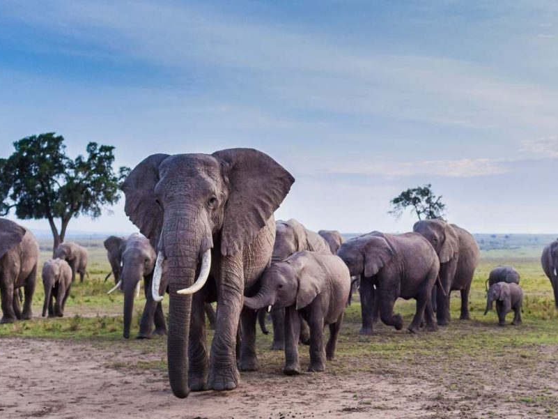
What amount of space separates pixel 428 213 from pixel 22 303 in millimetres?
41117

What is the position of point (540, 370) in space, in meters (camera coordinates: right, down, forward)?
(3.98, 2.45, 12.06)

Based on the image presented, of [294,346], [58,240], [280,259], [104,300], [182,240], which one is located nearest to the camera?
[182,240]

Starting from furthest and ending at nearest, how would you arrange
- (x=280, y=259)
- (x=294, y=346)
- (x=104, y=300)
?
1. (x=104, y=300)
2. (x=280, y=259)
3. (x=294, y=346)

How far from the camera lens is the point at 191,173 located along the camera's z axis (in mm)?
9478

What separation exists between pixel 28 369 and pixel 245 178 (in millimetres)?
4886

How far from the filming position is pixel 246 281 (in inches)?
434

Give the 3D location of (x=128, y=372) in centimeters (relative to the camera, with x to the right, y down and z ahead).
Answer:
(-226, 244, 1191)

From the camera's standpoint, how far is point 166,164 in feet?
32.0

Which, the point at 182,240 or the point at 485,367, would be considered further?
the point at 485,367

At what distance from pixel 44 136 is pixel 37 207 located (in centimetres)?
448

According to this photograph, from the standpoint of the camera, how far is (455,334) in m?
17.0

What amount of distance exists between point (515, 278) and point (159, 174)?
53.6 feet

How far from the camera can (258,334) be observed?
1719cm

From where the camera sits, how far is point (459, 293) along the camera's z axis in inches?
1348

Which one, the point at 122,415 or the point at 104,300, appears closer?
the point at 122,415

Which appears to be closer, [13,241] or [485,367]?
[485,367]

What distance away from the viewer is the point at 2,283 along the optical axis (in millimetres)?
19056

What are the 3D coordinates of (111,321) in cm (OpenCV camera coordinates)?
(-406, 270, 1922)

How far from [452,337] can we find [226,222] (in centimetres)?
790

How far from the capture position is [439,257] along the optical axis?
19.8 meters

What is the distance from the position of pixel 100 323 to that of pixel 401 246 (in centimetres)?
714

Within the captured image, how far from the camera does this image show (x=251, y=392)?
33.3ft
